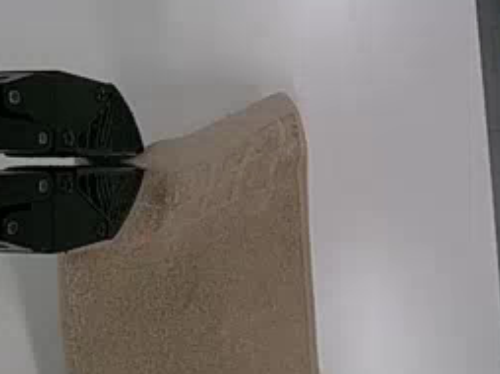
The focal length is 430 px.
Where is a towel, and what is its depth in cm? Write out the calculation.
Location: (203, 311)
Opposite edges: (59, 261), (307, 245)
Size in pixels = sqrt((307 - 59)^2 + (261 - 245)^2) = 249 px
True size ≈ 16.6 cm
Distance = focal length * true size / size in pixels = 430 * 16.6 / 249 = 28.7 cm
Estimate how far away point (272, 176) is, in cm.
30.1
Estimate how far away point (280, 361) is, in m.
0.314
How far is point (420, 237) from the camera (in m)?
0.384
